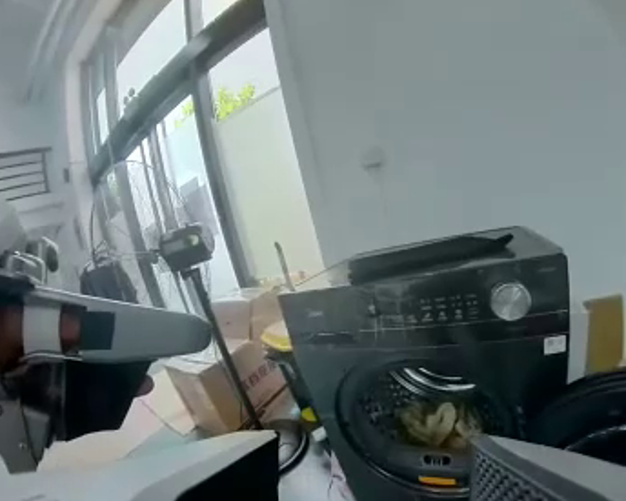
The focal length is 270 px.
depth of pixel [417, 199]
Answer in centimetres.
roughly 110.5 centimetres

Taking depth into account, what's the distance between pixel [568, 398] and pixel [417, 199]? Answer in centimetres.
roughly 95.1 centimetres

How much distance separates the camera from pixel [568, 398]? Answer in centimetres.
roughly 26.1 centimetres

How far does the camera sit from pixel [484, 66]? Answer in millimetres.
roughly 868 millimetres

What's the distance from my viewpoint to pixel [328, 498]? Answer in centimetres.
roughly 79.6 centimetres

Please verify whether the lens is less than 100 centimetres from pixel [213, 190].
no

